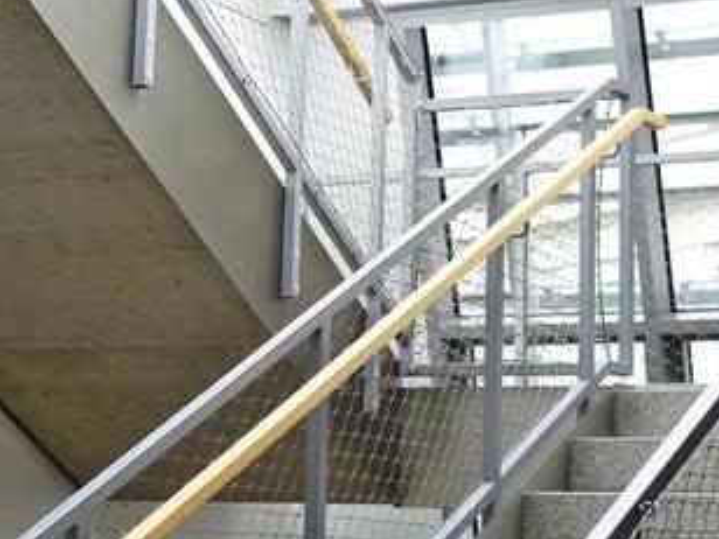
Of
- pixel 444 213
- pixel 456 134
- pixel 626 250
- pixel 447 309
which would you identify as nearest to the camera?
pixel 444 213

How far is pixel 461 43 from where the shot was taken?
31.2 feet

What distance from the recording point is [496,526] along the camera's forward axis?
446cm

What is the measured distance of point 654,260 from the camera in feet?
30.4

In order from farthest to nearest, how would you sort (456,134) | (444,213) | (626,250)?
(456,134) → (626,250) → (444,213)

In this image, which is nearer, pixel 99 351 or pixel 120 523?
pixel 99 351

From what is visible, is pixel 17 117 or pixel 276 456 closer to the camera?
pixel 17 117

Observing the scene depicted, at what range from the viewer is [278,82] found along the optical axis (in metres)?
6.28

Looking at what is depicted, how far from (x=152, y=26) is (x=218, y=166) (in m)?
0.51

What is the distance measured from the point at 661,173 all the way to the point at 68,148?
16.9 ft

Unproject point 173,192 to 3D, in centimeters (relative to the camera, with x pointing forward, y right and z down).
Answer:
(463, -50, -21)

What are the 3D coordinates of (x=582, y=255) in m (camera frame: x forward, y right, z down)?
(5.17, 0.67, -0.04)

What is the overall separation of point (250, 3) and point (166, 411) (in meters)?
1.40

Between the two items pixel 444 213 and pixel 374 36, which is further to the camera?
pixel 374 36

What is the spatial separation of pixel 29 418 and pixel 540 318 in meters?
2.04

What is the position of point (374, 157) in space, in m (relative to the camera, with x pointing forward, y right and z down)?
(5.74, 0.05, -0.37)

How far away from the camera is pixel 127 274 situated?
505 cm

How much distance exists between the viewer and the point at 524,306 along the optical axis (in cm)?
588

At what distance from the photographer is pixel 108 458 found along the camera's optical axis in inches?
246

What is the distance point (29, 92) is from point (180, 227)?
618mm

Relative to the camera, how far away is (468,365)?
564 cm

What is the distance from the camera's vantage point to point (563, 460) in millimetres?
4773

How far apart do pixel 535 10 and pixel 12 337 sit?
427 centimetres
